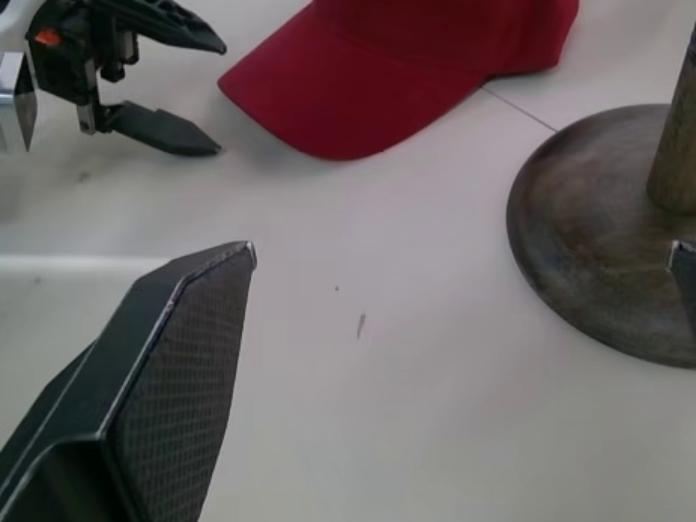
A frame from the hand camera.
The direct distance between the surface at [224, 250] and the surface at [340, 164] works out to twenty-seven centimetres.
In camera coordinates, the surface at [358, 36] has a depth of thirty-six centimetres.
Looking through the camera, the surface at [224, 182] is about thirty-seven centimetres away.
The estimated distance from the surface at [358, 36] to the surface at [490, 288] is nineteen centimetres.
